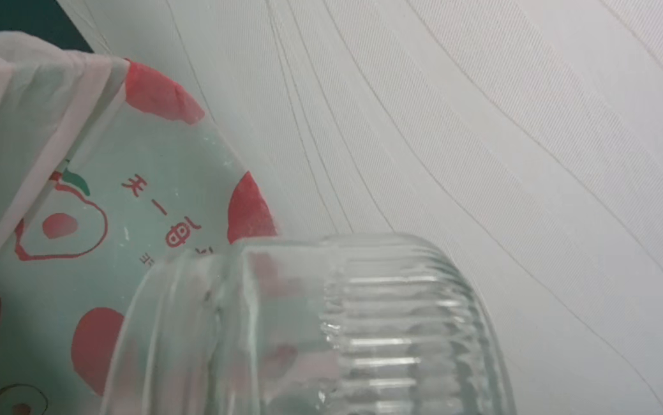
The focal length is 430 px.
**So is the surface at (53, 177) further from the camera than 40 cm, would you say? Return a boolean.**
false

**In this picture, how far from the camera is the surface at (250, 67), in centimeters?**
~48.4 cm

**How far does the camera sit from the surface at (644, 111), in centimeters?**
~41.5 cm

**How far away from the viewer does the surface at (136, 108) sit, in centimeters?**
~20.9 cm

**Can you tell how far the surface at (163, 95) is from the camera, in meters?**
~0.212 m

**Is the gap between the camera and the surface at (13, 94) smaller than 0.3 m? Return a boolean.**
true

